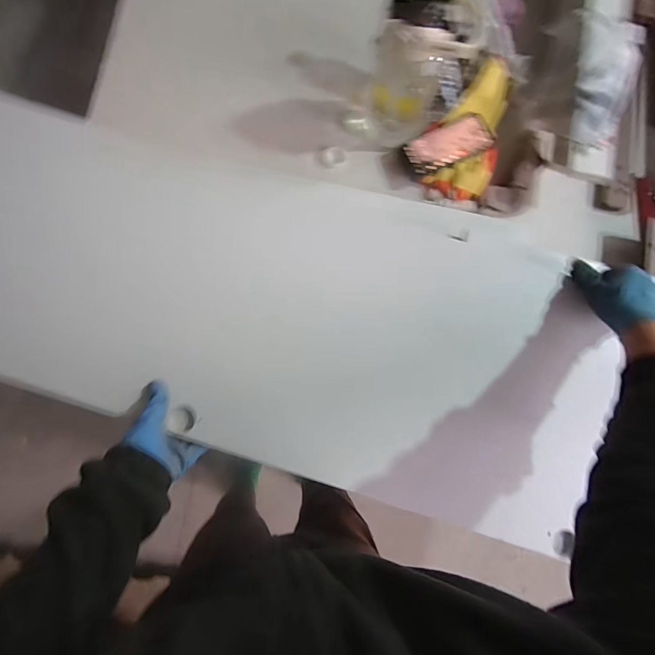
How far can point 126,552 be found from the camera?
35.1 cm

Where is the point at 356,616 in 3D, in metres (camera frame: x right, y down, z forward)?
(0.020, 0.187, 0.233)

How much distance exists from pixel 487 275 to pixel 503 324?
9.2 centimetres

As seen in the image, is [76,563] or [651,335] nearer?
[76,563]

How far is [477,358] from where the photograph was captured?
59.2 centimetres

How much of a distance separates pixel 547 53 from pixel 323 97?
0.445 m

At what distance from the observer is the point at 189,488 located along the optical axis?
4.460 ft

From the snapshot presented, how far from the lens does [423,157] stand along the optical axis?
0.626m

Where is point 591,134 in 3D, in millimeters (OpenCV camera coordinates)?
(425, -312, 549)

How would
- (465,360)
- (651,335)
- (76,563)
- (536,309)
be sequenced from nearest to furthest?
(76,563) < (651,335) < (536,309) < (465,360)

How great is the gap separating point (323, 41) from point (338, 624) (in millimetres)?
861

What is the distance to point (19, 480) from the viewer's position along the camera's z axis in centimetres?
136.4

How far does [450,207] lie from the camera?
2.106 feet

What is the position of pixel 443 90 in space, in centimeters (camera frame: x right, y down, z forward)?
(21.5, -43.9, 63.2)

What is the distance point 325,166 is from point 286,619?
65.6cm

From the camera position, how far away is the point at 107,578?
0.332 metres

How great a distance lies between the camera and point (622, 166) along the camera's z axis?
2.151 ft

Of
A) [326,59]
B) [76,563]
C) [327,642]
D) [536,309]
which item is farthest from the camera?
[326,59]

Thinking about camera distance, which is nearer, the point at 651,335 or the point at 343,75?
the point at 651,335

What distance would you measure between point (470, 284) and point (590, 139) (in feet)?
0.947

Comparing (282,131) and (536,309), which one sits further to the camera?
(282,131)

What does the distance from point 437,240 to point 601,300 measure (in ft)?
0.899

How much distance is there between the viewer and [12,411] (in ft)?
4.427
